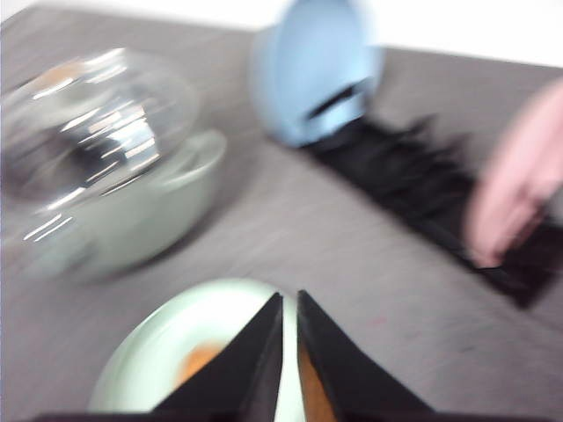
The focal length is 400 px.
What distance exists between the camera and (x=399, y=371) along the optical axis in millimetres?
386

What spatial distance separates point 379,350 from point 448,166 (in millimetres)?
251

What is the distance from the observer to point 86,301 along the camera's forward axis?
45.0cm

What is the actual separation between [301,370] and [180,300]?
34.4cm

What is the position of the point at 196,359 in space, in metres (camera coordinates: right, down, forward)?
(-0.086, 0.139, 0.370)

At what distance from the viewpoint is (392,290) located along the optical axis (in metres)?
0.438

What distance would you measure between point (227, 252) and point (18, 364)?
24.1 cm

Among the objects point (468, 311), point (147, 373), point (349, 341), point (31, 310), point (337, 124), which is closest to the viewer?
point (349, 341)

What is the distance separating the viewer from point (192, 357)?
38.6 centimetres

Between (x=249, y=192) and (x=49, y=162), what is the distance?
0.824ft

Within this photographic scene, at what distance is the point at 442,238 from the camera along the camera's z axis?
464 mm

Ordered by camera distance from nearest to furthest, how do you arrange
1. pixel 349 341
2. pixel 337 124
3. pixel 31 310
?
pixel 349 341 < pixel 31 310 < pixel 337 124

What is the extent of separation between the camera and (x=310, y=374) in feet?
0.291

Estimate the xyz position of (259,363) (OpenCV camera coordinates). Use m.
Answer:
(-0.006, 0.032, 0.082)

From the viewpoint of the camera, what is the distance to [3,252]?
0.380 metres

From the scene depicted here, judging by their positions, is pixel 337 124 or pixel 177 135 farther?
pixel 337 124

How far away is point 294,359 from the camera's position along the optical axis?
39.1cm

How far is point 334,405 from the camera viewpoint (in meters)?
0.069

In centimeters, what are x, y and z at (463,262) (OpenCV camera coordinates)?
(19.1, 5.8, 43.8)

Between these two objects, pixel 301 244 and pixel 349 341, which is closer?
pixel 349 341

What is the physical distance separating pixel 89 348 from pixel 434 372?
348 millimetres

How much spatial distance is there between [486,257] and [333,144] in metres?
0.248

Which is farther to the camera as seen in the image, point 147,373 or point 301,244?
point 301,244
